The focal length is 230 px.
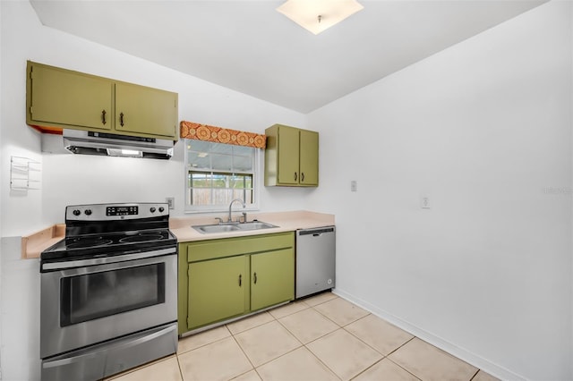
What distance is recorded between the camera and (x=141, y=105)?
2.07 metres

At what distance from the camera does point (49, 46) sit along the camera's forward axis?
6.41 ft

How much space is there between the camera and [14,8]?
148cm

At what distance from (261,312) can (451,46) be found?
314cm

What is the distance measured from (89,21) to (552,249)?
12.3 ft

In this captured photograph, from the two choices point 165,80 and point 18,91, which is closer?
point 18,91

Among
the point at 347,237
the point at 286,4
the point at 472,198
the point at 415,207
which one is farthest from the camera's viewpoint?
the point at 347,237

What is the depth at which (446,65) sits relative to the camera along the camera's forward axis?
79.7 inches

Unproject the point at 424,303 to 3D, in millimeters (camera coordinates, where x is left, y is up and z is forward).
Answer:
(-1279, -1047, 2135)

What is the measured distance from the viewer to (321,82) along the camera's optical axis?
2711mm

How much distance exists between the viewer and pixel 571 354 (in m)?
1.41

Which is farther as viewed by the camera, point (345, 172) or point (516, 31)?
point (345, 172)

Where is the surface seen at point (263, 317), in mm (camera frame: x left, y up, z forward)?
(244, -1352, 2465)

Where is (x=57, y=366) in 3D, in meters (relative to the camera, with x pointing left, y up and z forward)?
(1.49, -1.14, 1.50)

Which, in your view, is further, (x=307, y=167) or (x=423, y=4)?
(x=307, y=167)

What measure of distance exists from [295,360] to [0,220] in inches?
84.8

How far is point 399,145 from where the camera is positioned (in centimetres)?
238

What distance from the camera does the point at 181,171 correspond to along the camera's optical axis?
8.51 feet

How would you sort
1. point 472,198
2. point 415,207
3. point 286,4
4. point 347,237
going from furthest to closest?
point 347,237 > point 415,207 > point 472,198 > point 286,4

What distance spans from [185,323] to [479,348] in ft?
7.87

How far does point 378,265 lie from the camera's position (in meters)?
2.55

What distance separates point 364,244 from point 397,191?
0.73 meters

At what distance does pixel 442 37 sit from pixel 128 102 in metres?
2.71
